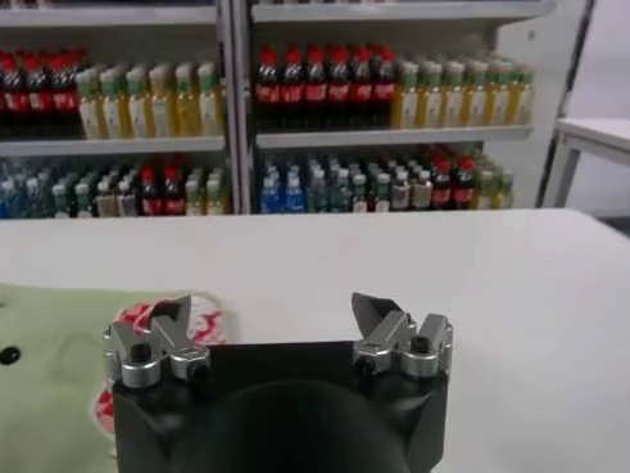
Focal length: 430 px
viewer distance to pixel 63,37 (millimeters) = 1414
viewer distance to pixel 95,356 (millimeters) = 307
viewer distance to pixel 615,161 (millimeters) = 1074
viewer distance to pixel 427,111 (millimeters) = 1355
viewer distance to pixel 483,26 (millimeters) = 1607
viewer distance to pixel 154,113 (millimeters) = 1271
